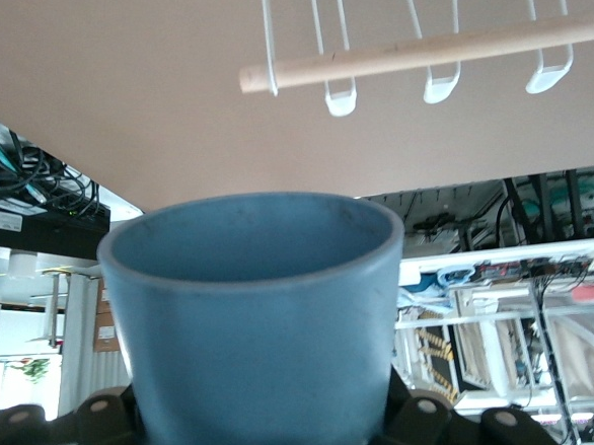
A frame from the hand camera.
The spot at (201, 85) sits forty-nine centimetres from the camera.
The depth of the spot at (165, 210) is fourteen centimetres.
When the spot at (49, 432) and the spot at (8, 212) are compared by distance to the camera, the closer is the spot at (49, 432).
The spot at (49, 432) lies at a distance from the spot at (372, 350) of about nine centimetres.
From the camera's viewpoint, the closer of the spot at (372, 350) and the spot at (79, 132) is the spot at (372, 350).
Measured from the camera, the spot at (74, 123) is fifty-four centimetres away.
